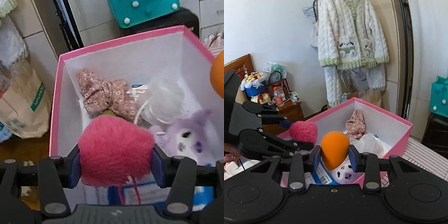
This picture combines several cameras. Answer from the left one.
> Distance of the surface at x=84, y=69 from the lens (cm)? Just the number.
32.5
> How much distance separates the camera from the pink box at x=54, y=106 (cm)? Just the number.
23.2
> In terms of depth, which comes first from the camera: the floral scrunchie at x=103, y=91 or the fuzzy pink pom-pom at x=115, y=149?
fuzzy pink pom-pom
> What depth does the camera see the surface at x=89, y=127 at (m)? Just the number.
0.147
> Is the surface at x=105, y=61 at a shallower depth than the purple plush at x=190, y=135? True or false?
False
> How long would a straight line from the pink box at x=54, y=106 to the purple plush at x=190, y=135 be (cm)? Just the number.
16.6
